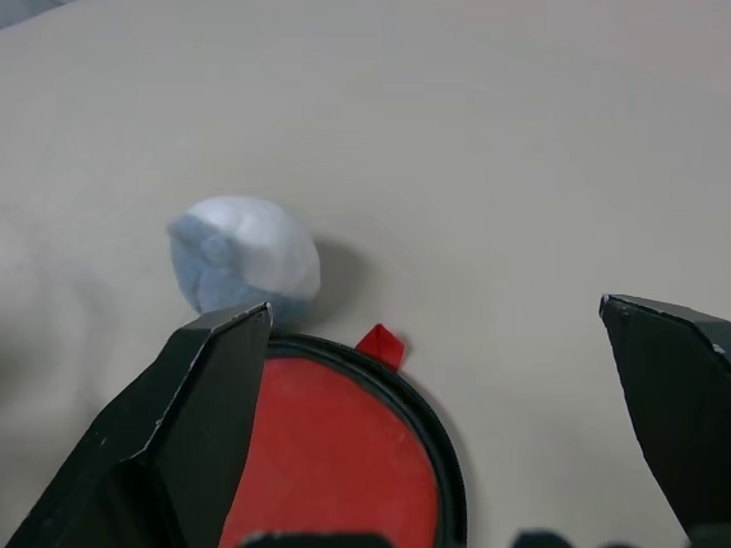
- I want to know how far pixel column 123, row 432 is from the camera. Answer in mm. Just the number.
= 62
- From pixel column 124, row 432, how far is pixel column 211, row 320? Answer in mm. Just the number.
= 28
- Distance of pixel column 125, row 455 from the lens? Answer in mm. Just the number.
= 59
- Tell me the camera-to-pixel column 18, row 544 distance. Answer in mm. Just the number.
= 56
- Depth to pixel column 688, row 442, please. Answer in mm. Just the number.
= 74
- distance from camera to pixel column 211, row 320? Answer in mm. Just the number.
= 87
